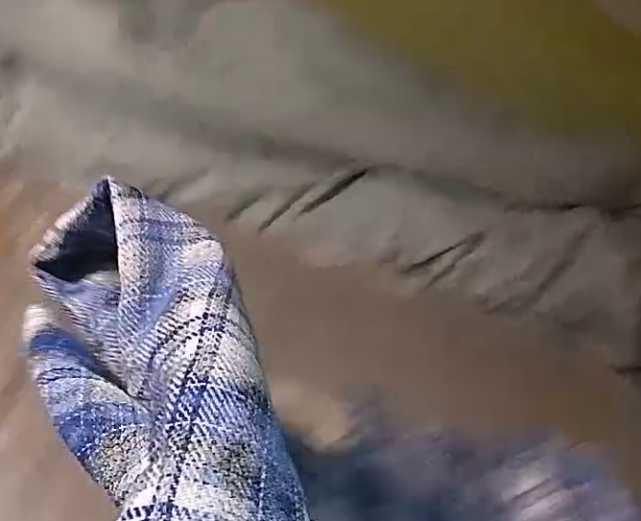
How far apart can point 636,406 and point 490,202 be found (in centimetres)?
31.6

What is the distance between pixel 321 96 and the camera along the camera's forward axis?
0.63 m

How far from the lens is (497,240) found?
0.69 m

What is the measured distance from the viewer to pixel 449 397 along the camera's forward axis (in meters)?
0.46

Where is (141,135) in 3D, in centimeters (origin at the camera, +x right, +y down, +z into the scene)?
(-17.7, -13.2, 57.7)

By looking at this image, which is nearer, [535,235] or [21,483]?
[21,483]

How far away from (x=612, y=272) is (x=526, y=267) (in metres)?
0.16

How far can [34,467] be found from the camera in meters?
0.22

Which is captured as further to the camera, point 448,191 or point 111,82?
point 448,191

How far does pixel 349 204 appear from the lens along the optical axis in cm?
65.2

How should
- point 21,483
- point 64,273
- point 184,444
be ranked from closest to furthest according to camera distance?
1. point 184,444
2. point 64,273
3. point 21,483

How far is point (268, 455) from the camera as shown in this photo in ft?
0.34

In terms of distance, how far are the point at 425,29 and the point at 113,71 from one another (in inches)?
24.73

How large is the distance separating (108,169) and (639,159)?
90.4 cm

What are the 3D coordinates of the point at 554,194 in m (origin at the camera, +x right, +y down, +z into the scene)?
(0.324, -0.102, 0.775)

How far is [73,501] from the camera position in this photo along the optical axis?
0.21 metres

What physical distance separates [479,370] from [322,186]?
255 mm

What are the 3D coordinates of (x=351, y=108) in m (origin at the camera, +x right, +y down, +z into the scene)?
(0.037, -0.168, 0.638)

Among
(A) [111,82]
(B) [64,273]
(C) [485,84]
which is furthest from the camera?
(C) [485,84]

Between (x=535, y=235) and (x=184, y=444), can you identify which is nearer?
(x=184, y=444)

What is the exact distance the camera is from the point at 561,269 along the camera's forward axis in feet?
2.39

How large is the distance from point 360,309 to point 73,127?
0.34 m

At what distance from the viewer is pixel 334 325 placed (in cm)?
49.9
